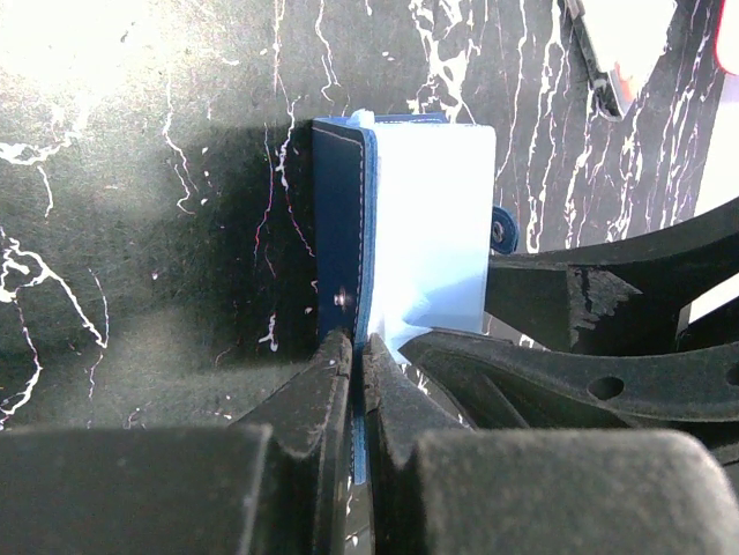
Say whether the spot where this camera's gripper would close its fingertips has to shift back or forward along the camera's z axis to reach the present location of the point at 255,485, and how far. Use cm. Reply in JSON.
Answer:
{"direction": "back", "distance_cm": 11.5}

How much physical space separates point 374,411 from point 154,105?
0.118m

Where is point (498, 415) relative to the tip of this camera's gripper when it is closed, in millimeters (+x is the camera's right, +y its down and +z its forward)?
(49, 29, 25)

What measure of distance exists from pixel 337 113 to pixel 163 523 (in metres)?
0.187

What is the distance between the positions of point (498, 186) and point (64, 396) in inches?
9.27

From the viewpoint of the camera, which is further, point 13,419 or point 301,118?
point 301,118

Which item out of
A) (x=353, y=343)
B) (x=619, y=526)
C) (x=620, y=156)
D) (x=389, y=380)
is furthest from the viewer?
(x=620, y=156)

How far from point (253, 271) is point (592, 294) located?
128mm

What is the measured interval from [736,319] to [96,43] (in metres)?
0.205

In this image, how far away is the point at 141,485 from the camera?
1.21 inches

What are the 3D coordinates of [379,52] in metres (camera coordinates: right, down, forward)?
(0.004, -0.092, 0.206)

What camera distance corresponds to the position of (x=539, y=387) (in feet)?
0.502

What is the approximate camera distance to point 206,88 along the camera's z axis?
0.522 feet

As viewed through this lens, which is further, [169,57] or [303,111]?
[303,111]

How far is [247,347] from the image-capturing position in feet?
0.635

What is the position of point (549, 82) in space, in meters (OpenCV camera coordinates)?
(0.109, -0.118, 0.303)

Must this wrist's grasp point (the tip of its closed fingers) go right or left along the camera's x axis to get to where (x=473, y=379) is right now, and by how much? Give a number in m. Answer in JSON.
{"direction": "right", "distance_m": 0.041}

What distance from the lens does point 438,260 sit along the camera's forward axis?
19.3 cm

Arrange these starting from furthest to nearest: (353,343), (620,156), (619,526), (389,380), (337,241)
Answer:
(620,156), (337,241), (353,343), (389,380), (619,526)

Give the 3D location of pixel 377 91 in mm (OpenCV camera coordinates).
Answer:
(3, -78, 210)

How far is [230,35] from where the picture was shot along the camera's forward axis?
161 millimetres

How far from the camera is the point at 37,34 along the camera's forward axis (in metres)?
0.126

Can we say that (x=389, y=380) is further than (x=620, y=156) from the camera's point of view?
No

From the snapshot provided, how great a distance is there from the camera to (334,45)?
19.0 cm

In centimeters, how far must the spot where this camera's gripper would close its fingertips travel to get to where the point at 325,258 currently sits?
5.3

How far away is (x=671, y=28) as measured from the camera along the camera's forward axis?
41.5 cm

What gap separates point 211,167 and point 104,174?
0.112ft
